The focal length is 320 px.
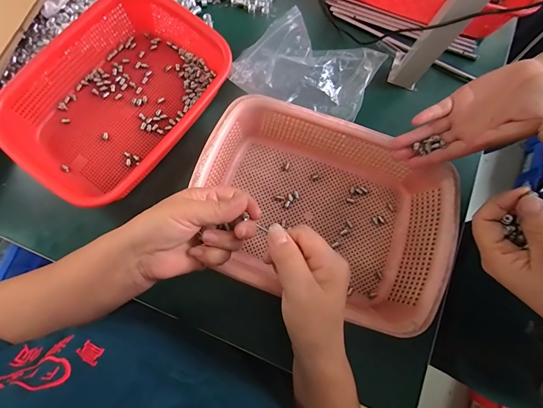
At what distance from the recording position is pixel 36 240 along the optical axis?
40.5cm

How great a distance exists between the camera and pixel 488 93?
34.9cm

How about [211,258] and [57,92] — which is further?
[57,92]

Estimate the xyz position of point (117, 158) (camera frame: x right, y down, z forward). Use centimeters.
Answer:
(-21.9, -6.5, 42.7)

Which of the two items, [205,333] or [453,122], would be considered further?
[205,333]

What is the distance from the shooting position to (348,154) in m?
0.439

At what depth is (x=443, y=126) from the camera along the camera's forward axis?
1.212ft

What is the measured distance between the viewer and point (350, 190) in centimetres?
45.4

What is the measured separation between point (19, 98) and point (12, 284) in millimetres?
249

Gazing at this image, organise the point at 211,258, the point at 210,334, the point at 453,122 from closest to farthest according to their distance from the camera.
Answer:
the point at 211,258, the point at 453,122, the point at 210,334

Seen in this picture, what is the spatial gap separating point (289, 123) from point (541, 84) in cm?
24.8

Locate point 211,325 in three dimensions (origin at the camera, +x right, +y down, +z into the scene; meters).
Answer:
(-0.083, 0.161, 0.424)

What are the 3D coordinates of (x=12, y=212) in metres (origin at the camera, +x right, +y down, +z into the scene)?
(-0.366, 0.011, 0.414)

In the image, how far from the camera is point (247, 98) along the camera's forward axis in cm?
38.5

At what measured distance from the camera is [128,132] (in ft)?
1.422

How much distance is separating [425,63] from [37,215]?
22.55 inches

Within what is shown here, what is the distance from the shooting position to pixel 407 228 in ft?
1.436

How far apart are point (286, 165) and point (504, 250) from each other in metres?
0.260

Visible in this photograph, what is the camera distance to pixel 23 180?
0.419m

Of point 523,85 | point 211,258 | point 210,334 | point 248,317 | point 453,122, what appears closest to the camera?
point 211,258

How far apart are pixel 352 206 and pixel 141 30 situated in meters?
0.414

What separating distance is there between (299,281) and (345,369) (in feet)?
0.309
